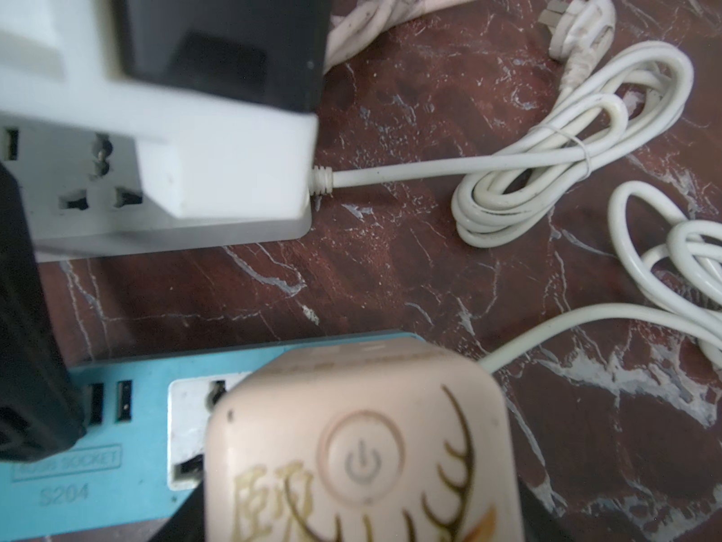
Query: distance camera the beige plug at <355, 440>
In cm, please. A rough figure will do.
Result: 5 cm
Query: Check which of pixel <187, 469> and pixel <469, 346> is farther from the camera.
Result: Pixel <469, 346>
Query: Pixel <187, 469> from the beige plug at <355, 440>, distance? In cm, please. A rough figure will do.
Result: 9 cm
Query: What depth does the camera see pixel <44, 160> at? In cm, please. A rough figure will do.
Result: 12 cm
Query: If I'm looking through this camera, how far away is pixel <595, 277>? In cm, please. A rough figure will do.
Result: 18 cm
